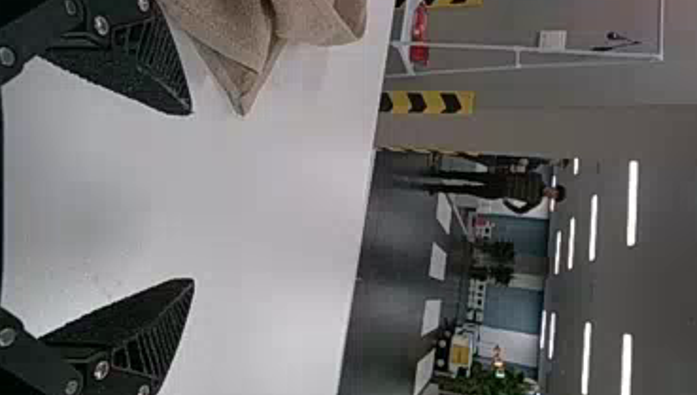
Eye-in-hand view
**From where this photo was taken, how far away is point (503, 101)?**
The depth is 210.9 centimeters.

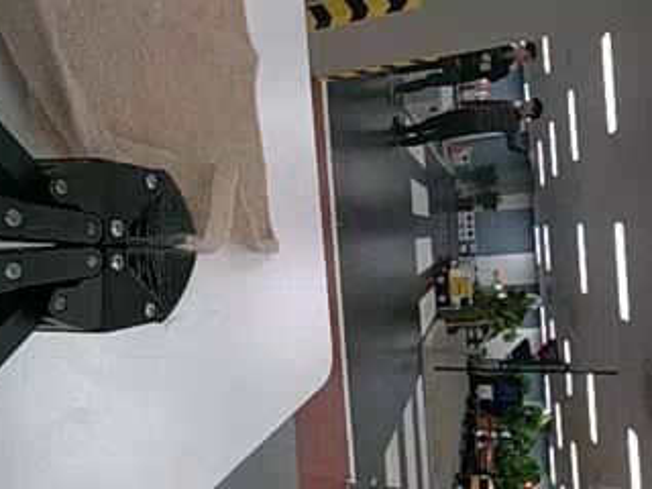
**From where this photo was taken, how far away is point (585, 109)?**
The depth is 686.1 centimeters.

